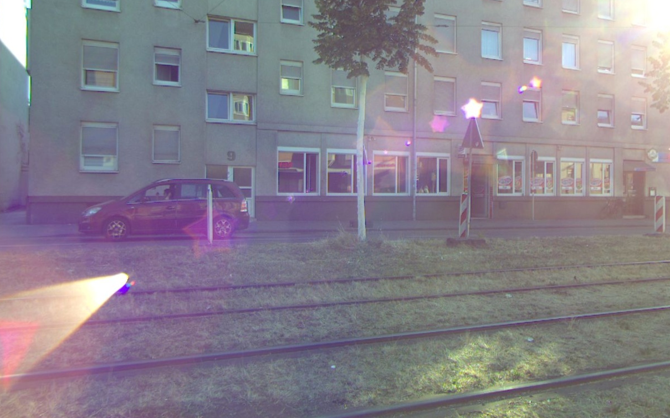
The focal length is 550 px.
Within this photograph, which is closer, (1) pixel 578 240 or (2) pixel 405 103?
(1) pixel 578 240

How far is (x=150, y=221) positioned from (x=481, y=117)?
55.1 ft

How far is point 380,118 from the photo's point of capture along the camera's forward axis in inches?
909

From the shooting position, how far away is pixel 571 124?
2767 centimetres

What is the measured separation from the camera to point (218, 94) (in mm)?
25050

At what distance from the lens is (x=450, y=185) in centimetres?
2480

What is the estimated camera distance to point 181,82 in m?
19.6

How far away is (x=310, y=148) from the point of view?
2211 cm

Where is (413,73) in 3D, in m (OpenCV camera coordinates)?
(3.41, -5.69, 23.61)

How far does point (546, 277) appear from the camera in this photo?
843 centimetres

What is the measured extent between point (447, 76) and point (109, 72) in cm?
1428

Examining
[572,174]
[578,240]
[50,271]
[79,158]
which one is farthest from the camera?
[572,174]

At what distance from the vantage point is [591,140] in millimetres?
28212

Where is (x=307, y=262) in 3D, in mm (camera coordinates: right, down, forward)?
(-471, 858, 9287)

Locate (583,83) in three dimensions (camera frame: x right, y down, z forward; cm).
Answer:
(1279, -623, 2798)

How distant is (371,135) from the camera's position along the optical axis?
23.0 metres

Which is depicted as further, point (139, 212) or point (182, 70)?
point (182, 70)

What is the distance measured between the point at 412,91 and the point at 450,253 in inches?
547

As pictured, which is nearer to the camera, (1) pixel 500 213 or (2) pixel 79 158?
(2) pixel 79 158

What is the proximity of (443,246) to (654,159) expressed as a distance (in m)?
24.7

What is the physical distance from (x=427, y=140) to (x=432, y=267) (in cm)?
1560

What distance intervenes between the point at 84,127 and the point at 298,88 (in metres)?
8.02

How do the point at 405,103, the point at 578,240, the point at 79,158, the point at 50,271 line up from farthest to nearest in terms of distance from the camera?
1. the point at 405,103
2. the point at 79,158
3. the point at 578,240
4. the point at 50,271
